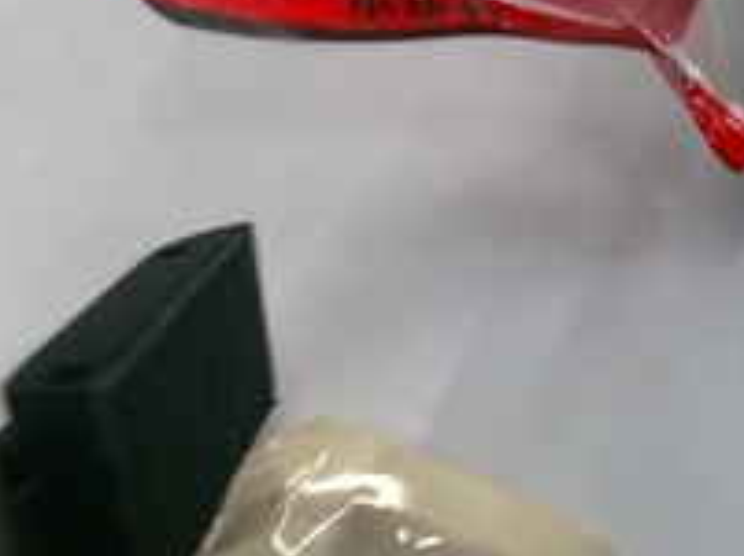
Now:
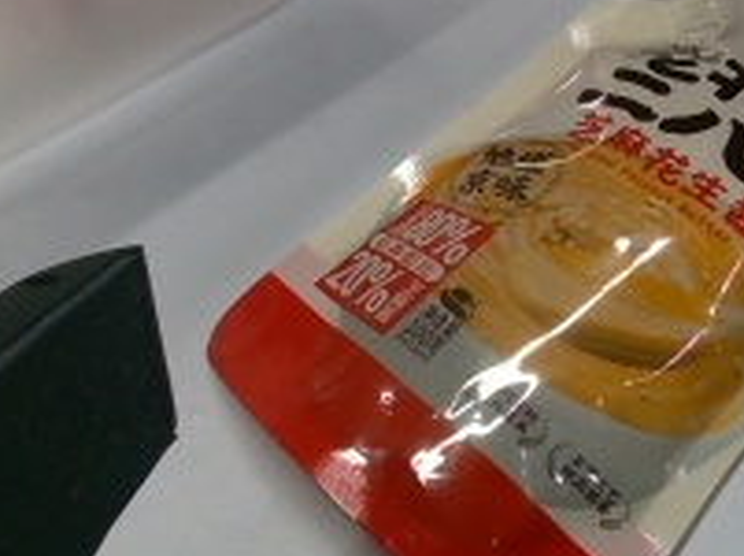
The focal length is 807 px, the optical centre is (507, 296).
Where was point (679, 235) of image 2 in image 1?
out of view
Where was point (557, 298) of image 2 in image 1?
out of view
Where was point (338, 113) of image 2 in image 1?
out of view
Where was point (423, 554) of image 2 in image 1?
out of view
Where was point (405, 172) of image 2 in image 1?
out of view
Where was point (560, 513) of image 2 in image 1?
out of view
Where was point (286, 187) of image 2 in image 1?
out of view
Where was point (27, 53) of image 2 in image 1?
out of view
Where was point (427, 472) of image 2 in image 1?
out of view
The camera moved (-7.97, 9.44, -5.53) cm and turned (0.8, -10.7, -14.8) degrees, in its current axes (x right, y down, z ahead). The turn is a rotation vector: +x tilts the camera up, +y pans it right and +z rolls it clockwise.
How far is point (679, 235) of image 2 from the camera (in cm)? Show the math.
Match in image 1: out of view, so can't triangulate
Depth ≈ 15.0 cm
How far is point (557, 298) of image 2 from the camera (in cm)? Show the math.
Match in image 1: out of view, so can't triangulate
Depth ≈ 14.3 cm
